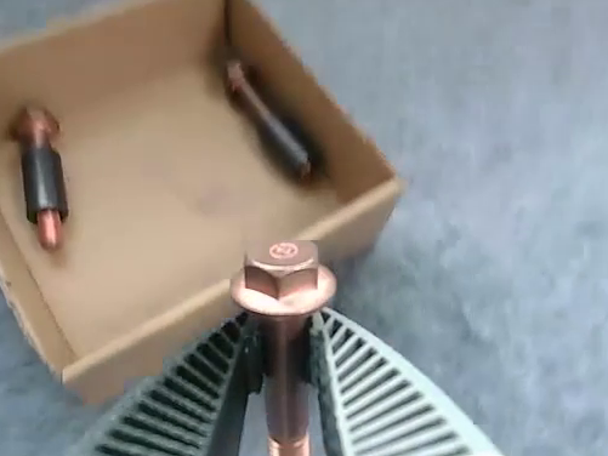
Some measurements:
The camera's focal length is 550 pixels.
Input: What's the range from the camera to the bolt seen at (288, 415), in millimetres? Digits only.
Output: 114
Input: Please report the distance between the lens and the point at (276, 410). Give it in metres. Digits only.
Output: 0.115
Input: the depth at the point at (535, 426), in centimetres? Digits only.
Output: 24.3
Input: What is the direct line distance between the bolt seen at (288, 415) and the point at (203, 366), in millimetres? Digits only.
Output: 24
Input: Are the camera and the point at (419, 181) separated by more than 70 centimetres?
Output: no
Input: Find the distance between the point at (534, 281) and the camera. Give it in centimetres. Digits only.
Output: 27.6
